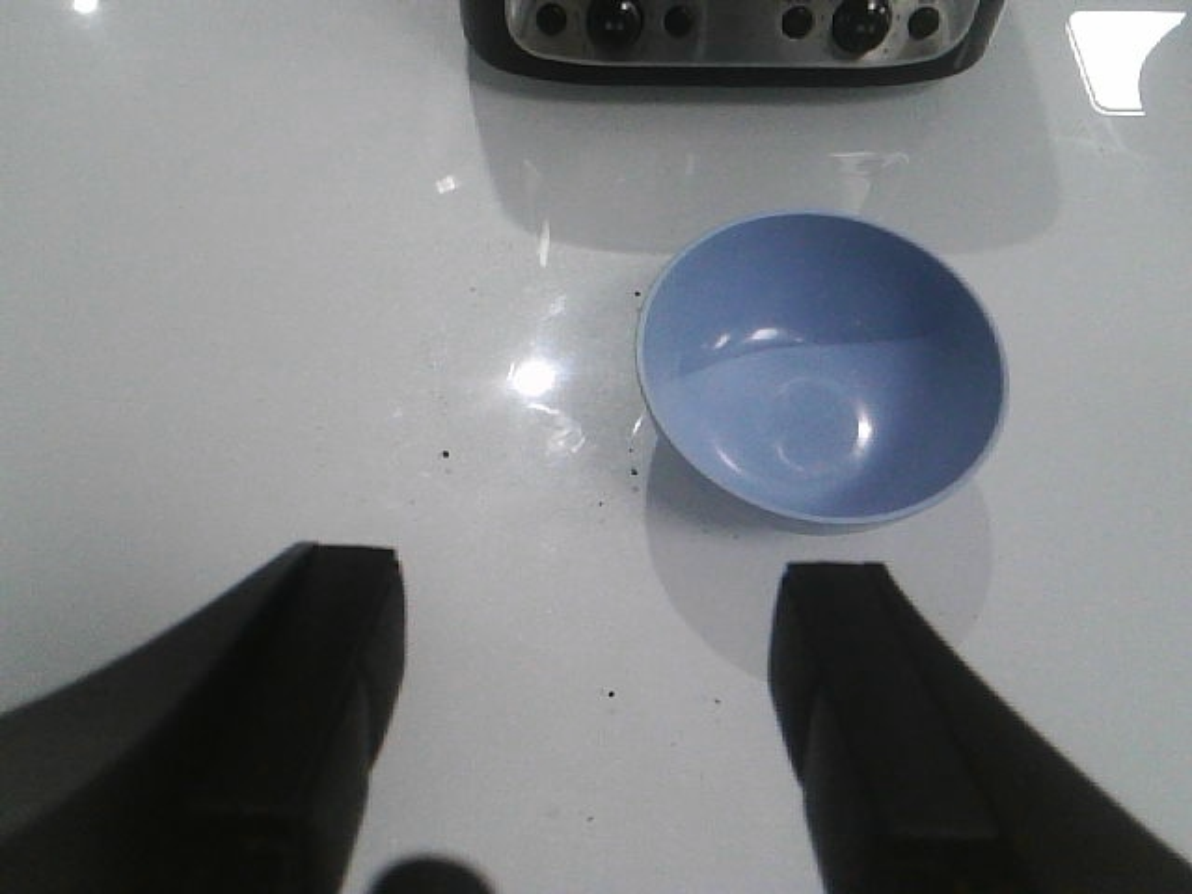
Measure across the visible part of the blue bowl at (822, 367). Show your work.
Actual size ≈ 13.3 cm
Edge pixels: (648, 296), (992, 439)
Apparent size = √((992 - 648)² + (439 - 296)²) = 373 px
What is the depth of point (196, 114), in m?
0.469
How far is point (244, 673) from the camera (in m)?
0.089
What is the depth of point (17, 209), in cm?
43.8
